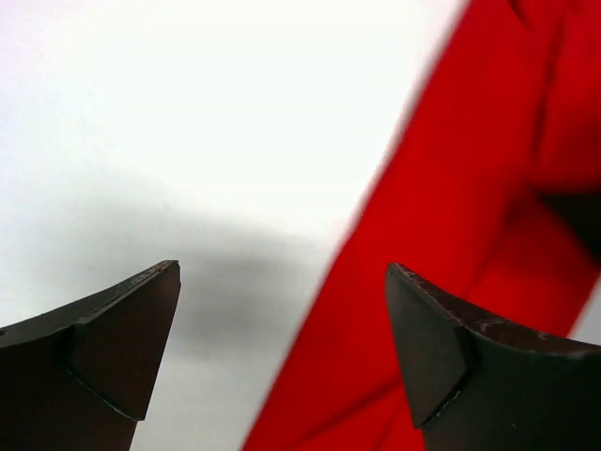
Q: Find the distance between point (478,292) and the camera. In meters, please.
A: 0.318 m.
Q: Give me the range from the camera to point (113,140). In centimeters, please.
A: 26.9 cm.
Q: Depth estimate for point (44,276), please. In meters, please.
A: 0.276 m.
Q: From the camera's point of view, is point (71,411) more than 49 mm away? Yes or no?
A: Yes.
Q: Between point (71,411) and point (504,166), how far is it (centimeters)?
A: 33.0 cm.
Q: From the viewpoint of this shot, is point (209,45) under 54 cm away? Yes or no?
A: Yes.
